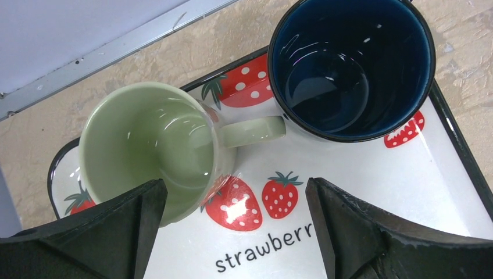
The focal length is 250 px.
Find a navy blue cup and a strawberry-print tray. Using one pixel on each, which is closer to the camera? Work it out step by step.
Navy blue cup: pixel (352, 58), depth ≈ 20.5 cm
Strawberry-print tray: pixel (245, 238), depth ≈ 22.7 cm
Depths: 20.5 < 22.7
Closer to the camera: navy blue cup
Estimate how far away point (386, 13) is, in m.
0.143
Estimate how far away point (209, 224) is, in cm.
23.1
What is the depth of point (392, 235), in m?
0.065
